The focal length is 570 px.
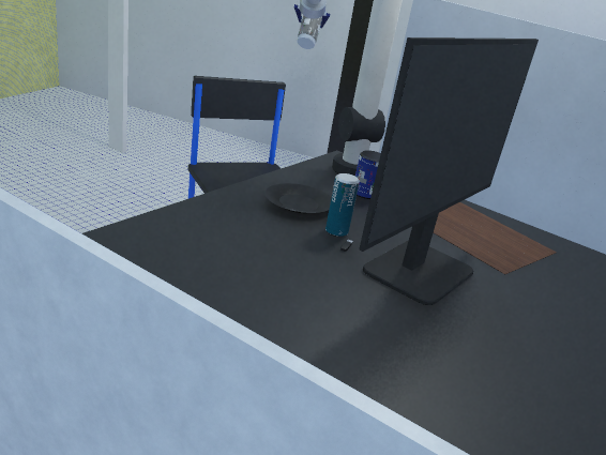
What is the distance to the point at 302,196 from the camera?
1.437 m

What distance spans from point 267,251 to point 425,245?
0.326 metres

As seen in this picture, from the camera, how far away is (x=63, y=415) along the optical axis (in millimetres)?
873

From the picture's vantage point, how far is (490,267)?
125.9 centimetres

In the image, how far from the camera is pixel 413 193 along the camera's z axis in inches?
39.00

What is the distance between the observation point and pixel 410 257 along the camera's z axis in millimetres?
1160

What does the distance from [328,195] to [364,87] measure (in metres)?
0.326

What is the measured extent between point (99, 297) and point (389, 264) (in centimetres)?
62.1

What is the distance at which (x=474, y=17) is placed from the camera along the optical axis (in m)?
1.785

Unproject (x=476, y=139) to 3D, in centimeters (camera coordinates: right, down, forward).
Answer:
(34.8, -17.6, 112.7)

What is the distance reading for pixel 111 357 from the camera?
748 millimetres

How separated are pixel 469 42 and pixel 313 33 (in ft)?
3.389

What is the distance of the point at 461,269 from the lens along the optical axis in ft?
3.958

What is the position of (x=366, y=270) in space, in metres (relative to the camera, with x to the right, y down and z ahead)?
(0.128, 0.086, 1.140)

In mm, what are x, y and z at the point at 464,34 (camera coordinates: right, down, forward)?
(515, -615, 1819)

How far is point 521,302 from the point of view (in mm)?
1138
